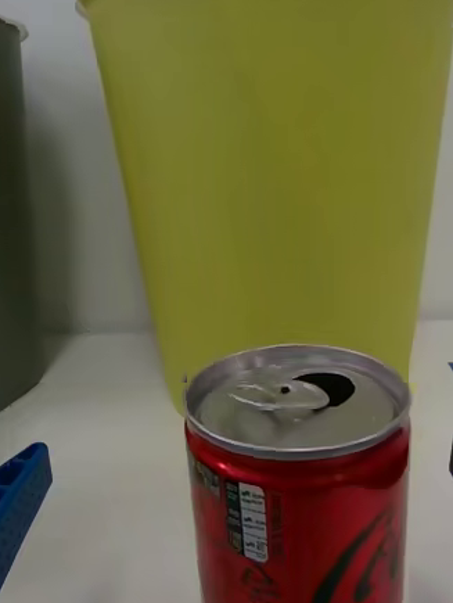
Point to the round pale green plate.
no round pale green plate in view
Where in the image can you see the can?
(297,530)
